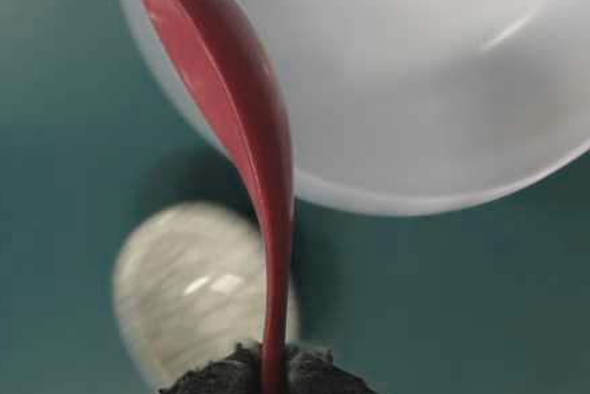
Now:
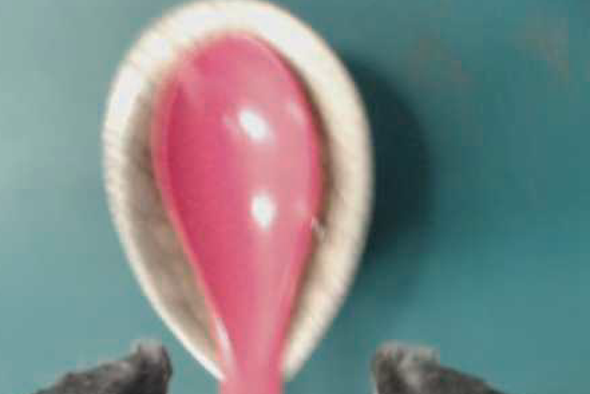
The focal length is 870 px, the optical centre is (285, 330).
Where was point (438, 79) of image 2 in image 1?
[346, 226]
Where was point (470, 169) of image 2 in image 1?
[375, 287]
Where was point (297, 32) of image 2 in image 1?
[233, 236]
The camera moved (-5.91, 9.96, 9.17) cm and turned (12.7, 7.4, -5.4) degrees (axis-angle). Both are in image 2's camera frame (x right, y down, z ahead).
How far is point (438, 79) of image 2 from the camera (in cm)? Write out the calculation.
Same point in image 1: (346, 226)
Lens distortion: small
With the camera's turn undone = (346, 226) rotated by (-12.7, -7.4, 5.4) degrees = (234, 421)
Parallax in y = 421 − 79 = 342 px
Pixels from centre = 421 − 330 = 91 px
Depth = (focal length × move down − pixels from centre × move ahead) / parallax = (870 × 9.96 − 91 × 9.17) / 342 = (8665.2 − 834.47) / 342 = 7830.73 / 342 = 22.9 cm
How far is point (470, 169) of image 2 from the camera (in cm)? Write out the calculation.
Same point in image 1: (375, 287)
Lens distortion: small
With the camera's turn undone = (375, 287) rotated by (-12.7, -7.4, 5.4) degrees = (257, 485)
Parallax in y = 485 − 169 = 316 px
Pixels from centre = 485 − 330 = 155 px
Depth = (focal length × move down − pixels from centre × move ahead) / parallax = (870 × 9.96 − 155 × 9.17) / 316 = (8665.2 − 1421.35) / 316 = 7243.85 / 316 = 22.9 cm
